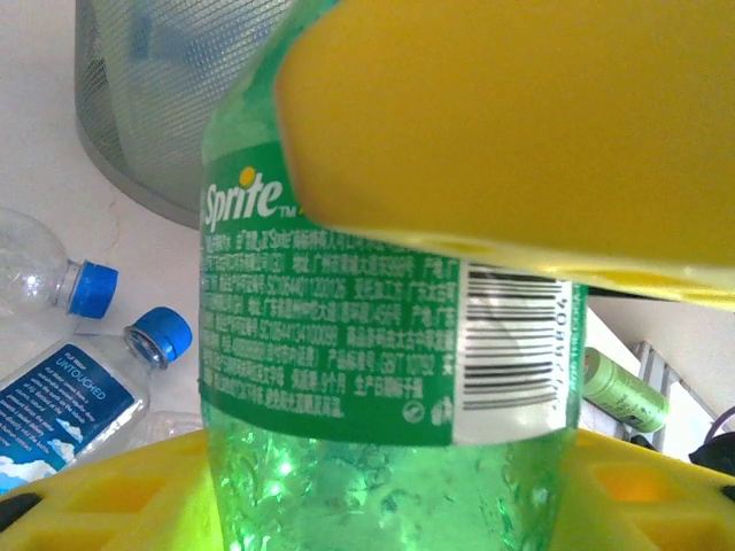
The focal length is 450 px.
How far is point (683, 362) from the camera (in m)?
0.645
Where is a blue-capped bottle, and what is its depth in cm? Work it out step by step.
Position in the image: (70, 404)
Endpoints: (65, 339), (109, 445)
Size in pixels = √((109 − 65)² + (445 − 339)²) = 115 px
True size ≈ 5.3 cm
Distance = focal length × true size / size in pixels = 450 × 5.3 / 115 = 20.7 cm
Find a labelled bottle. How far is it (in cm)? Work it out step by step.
Position in the image: (611, 387)
Endpoints: (607, 413), (632, 376)
Size in pixels = √((632 − 607)² + (413 − 376)²) = 45 px
True size ≈ 4.8 cm
Distance = focal length × true size / size in pixels = 450 × 4.8 / 45 = 48.0 cm
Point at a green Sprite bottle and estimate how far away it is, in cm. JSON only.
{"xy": [392, 396], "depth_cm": 5.4}
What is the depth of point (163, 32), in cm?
24.1
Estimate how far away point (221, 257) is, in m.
0.064
